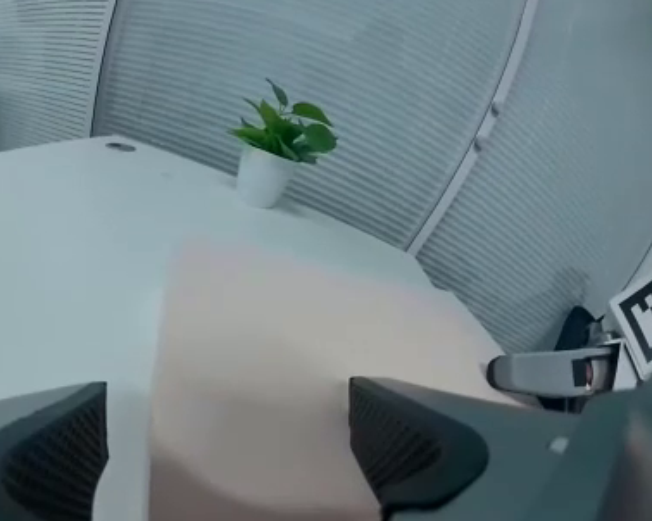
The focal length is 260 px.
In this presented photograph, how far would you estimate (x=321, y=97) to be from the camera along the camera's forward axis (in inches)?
24.12

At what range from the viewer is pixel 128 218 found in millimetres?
244

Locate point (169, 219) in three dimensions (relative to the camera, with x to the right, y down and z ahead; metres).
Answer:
(-0.193, -0.053, 0.283)

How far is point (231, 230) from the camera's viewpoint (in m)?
0.337

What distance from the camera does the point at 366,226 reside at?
2.584ft

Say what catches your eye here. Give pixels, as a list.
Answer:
- board [264, 375]

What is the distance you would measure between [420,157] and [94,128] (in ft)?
3.300

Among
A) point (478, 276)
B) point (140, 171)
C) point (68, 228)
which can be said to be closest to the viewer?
point (68, 228)

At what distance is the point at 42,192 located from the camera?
0.621 ft

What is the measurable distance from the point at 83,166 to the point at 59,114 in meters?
0.665

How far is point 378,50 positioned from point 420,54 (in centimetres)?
10.7

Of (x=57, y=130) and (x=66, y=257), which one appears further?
(x=57, y=130)

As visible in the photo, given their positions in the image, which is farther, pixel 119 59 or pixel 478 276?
pixel 478 276

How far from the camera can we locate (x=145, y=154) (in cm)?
43.8

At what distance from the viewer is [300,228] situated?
0.455 meters

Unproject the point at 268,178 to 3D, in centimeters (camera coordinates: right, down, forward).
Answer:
(-9.1, -13.7, 41.3)

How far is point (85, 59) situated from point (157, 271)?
2.920 feet

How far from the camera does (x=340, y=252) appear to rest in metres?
0.449
